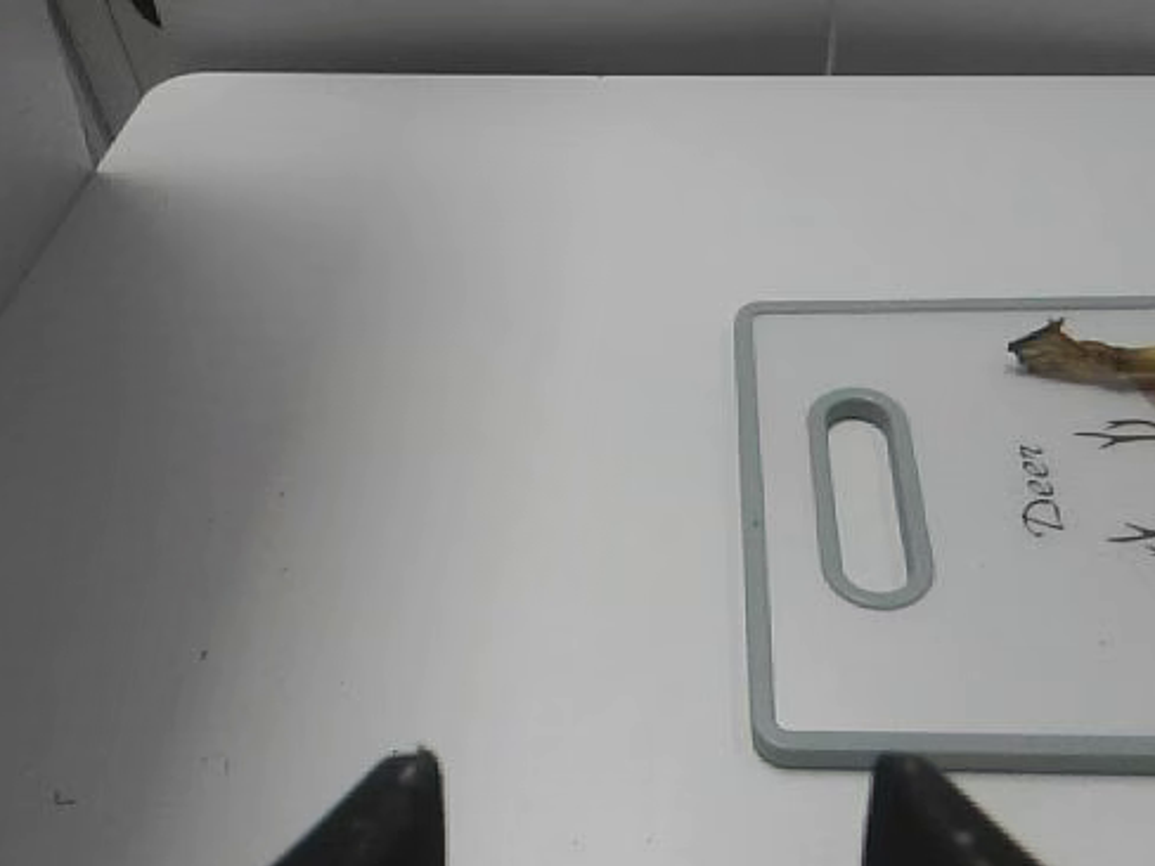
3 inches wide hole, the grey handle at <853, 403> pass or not yes
